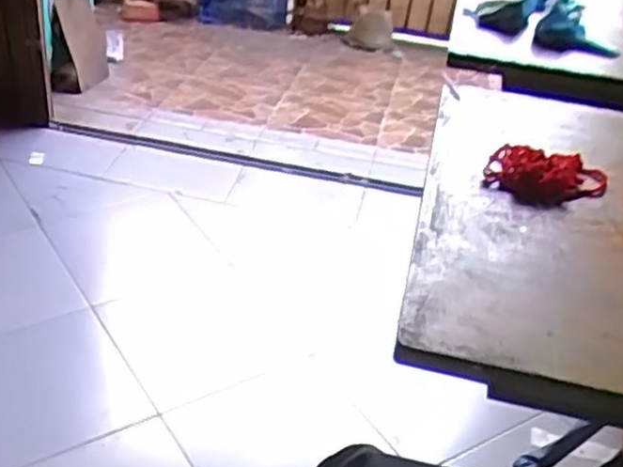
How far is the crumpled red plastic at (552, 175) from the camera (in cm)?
59.6
